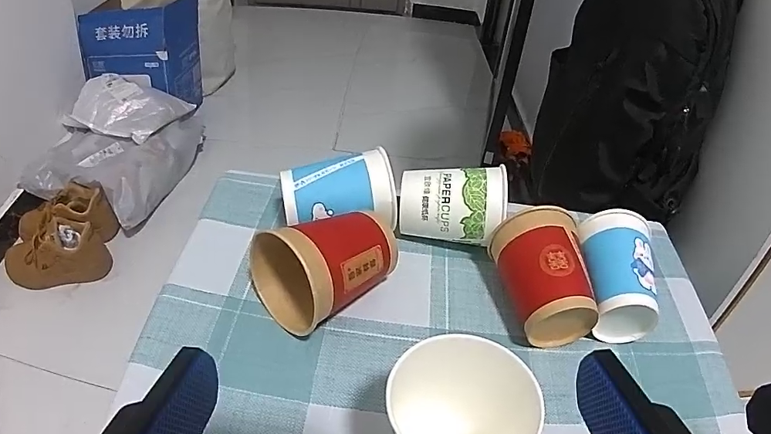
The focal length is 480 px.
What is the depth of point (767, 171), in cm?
39.6
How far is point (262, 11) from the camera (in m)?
2.228
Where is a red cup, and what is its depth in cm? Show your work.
Position in the image: (535, 248)
Edges: (523, 211), (567, 343)
Size in pixels = √((567 − 523)² + (343 − 211)²) = 139 px
True size ≈ 10.0 cm
Depth = focal length × true size / size in pixels = 480 × 10.0 / 139 = 34.5 cm
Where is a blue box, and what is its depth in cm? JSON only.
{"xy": [127, 42], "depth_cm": 103.7}
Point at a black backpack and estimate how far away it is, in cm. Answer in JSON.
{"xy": [634, 91], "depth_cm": 46.9}
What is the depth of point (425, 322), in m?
0.329
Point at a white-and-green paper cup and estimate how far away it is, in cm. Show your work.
Position in the image: (462, 206)
Edges: (400, 205), (507, 205)
Size in pixels = 507 − 400 = 107 px
True size ≈ 8.2 cm
Depth = focal length × true size / size in pixels = 480 × 8.2 / 107 = 36.8 cm
